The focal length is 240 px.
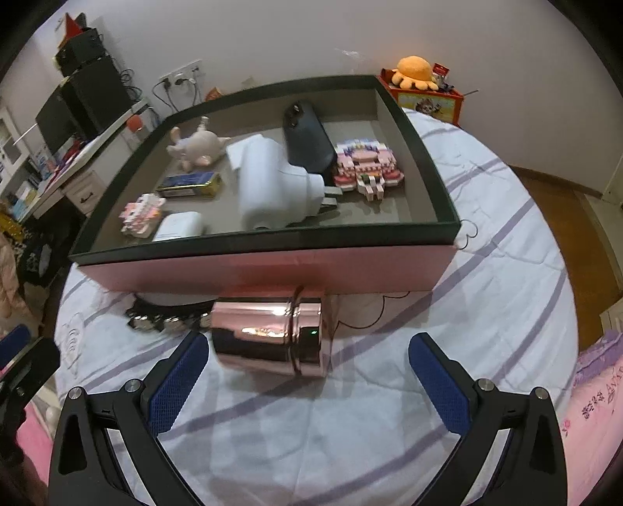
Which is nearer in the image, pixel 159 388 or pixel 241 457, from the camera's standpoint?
pixel 159 388

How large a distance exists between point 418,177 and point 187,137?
0.299 metres

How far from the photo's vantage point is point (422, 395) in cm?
10.2

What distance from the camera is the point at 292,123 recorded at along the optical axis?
0.710 ft

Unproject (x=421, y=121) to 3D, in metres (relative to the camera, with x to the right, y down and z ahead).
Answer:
(0.139, -0.176, 0.227)

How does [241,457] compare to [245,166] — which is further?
[245,166]

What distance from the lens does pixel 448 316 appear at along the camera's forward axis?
12.1 centimetres

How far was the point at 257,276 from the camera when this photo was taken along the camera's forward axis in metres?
0.126

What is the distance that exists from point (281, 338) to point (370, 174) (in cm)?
12.5

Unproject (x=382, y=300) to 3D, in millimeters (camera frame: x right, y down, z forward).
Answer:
(44, 19, 134)

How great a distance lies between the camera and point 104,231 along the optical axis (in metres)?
0.170

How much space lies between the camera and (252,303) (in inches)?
4.15

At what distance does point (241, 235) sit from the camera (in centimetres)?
10.1

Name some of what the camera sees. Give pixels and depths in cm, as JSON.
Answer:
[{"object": "box", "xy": [269, 269], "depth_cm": 11.8}]

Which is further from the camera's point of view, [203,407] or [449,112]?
[449,112]

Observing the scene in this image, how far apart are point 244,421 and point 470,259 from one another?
17.3cm

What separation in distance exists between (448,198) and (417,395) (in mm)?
99

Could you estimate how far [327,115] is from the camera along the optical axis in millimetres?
245
